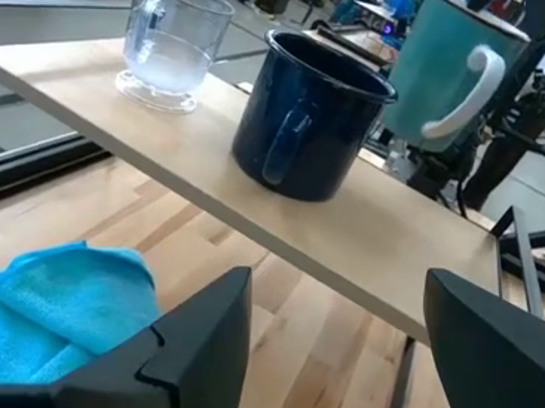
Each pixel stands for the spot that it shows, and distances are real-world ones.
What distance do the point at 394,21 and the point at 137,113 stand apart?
2.07m

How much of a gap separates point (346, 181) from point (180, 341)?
33.3 centimetres

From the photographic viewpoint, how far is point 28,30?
122.67 inches

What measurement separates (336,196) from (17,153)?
0.32 meters

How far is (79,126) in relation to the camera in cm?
32.4

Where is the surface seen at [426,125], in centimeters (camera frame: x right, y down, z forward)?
(12.4, -6.3, 37.7)

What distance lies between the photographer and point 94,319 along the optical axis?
343mm

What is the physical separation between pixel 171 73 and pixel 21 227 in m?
0.19

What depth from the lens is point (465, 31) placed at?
1.154 ft

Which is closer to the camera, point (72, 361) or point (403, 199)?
point (72, 361)

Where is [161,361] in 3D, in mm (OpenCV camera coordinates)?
(-15, 21, 66)

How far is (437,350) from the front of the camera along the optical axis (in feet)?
0.31

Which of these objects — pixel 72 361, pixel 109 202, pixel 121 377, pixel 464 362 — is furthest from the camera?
pixel 109 202

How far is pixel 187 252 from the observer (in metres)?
0.48

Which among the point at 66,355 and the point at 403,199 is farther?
the point at 403,199

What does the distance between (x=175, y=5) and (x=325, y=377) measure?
0.32 metres

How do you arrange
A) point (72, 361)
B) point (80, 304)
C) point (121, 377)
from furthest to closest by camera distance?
point (80, 304), point (72, 361), point (121, 377)

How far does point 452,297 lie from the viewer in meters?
0.09

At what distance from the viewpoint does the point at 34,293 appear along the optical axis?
341 mm

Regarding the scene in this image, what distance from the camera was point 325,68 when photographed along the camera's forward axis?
1.231ft

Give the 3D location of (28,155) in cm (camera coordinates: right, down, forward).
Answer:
(-23.6, -4.8, 48.2)

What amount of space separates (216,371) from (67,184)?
463mm
